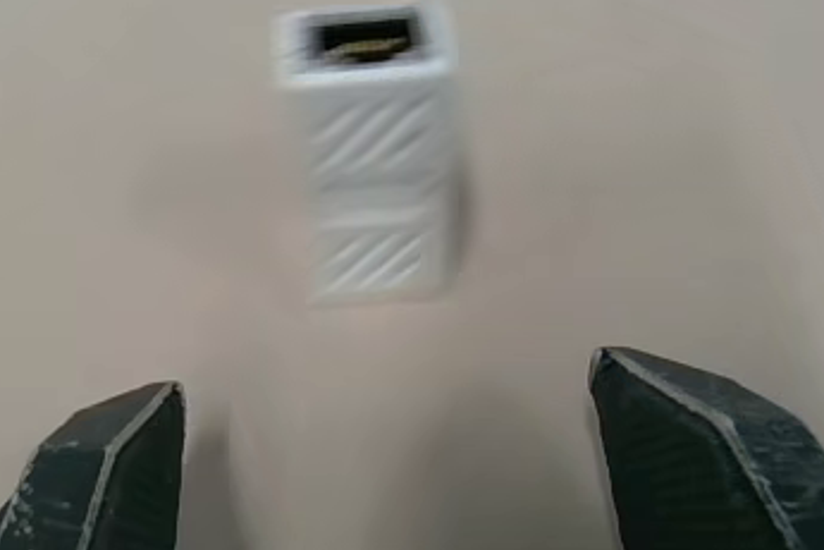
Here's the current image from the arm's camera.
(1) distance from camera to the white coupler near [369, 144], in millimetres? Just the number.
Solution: 108
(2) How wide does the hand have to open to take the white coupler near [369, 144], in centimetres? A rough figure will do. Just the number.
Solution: 2
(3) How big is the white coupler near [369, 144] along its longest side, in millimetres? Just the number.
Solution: 35
